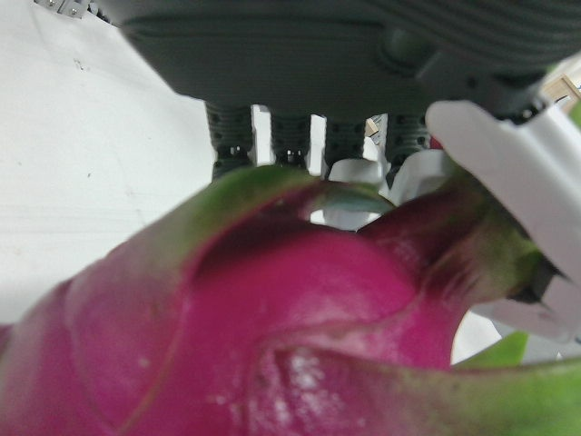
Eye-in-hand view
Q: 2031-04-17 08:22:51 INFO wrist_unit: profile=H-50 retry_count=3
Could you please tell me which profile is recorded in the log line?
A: The profile is H-50.
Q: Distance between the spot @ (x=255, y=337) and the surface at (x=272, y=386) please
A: About 0.9 centimeters.
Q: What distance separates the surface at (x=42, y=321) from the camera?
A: About 9.0 centimeters.
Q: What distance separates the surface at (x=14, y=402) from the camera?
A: About 8.1 centimeters.
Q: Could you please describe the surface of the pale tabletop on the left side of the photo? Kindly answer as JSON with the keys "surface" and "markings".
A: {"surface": "mostly plain and white", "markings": "a few small dark specks or scuffs"}
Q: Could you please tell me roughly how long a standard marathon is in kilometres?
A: A standard marathon is about 42.2 kilometres long.
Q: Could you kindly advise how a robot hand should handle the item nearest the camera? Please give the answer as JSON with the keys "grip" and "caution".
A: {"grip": "hold it gently around its body with even pressure", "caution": "avoid squeezing hard or pulling on the leafy scales, as it may bruise or tear"}
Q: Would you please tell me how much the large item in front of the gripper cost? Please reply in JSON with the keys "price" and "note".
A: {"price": null, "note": "I'm afraid the photo can't show what it cost, so I can't tell."}
